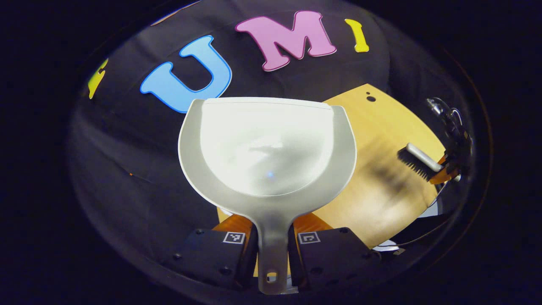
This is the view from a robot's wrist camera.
Question: Is the point at (213, 128) out past 20 cm from the camera? Reply YES or NO.
Answer: NO

Question: Is the point at (294, 251) out past 10 cm from the camera? Reply YES or NO.
Answer: NO

Question: Is the dustpan @ (266, 148) out past 10 cm from the camera? Reply YES or NO.
Answer: YES

Question: Is the point at (308, 223) out past 6.6 cm from the camera? Reply YES or NO.
Answer: YES

Question: Is the point at (226, 227) out past 6 cm from the camera? Reply YES or NO.
Answer: YES

Question: Is the point at (289, 162) out past 10 cm from the camera? Reply YES or NO.
Answer: YES

